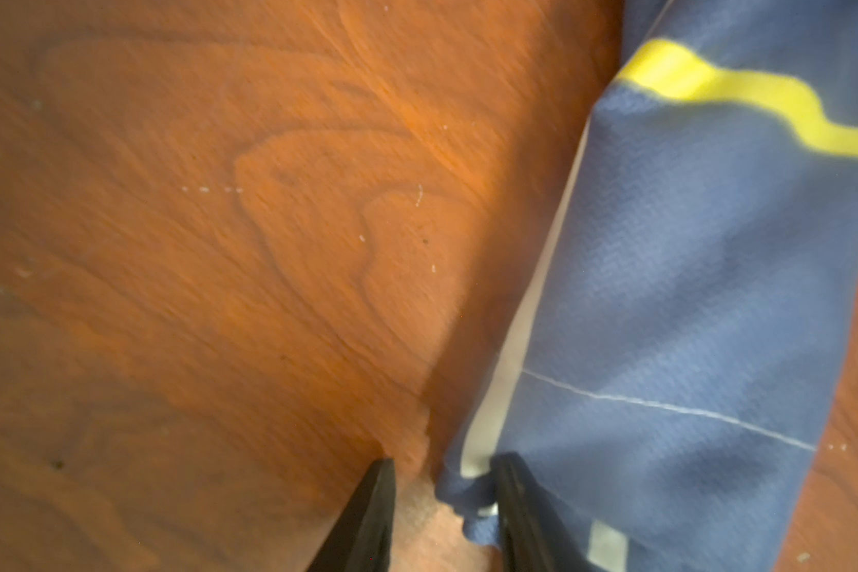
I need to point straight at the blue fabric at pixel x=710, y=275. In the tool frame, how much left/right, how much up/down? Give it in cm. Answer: Move 6.3 cm right and 4.8 cm up.
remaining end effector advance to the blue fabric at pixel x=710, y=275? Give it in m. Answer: 0.012 m or so.
